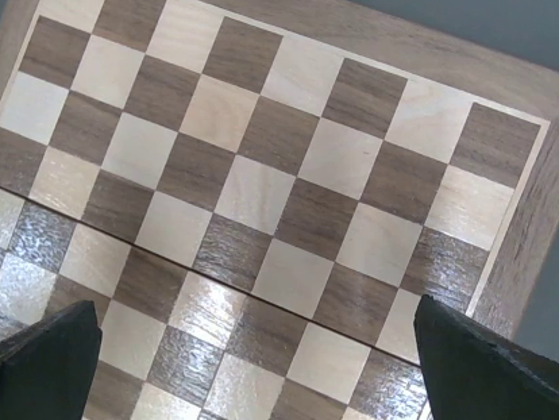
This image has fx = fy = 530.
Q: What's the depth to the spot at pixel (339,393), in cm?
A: Around 23.6 cm.
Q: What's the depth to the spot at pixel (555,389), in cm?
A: Around 8.5 cm.
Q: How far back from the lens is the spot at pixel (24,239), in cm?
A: Around 26.2 cm.
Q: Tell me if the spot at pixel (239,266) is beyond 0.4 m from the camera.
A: No.
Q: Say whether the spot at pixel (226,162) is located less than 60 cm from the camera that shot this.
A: Yes.
